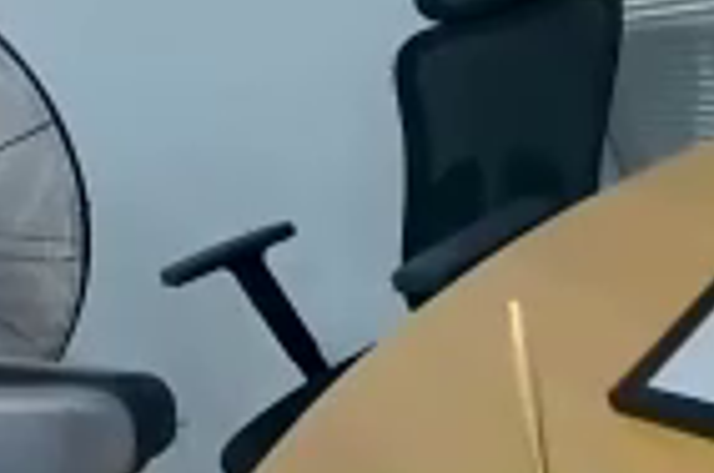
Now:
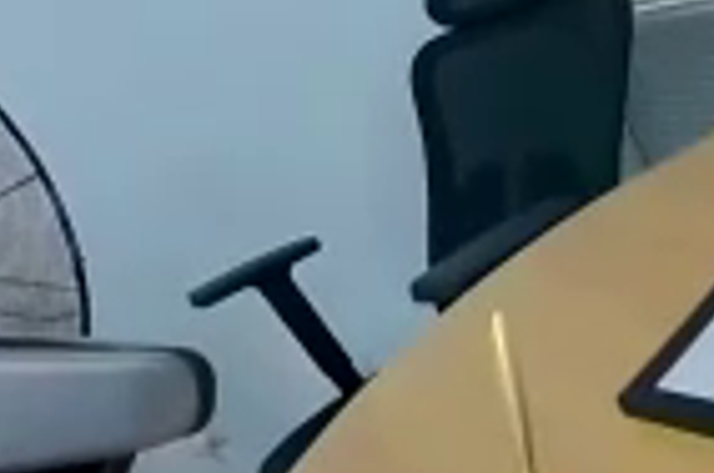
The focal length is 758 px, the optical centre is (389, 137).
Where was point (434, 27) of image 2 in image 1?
[422, 21]
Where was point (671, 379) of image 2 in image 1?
[662, 379]
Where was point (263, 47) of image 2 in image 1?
[249, 30]
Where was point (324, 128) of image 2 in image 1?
[304, 114]
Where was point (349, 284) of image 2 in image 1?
[319, 275]
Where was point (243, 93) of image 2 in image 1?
[226, 74]
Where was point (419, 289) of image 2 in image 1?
[399, 280]
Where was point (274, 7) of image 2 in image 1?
out of view
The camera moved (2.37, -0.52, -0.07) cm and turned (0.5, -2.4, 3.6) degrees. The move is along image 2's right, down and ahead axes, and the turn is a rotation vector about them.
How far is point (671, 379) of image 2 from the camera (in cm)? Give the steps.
In image 1: (662, 379)
Lens distortion: too large to triangulate
Depth: about 41.6 cm
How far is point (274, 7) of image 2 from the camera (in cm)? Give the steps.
In image 1: out of view, so can't triangulate
Depth: about 149.3 cm
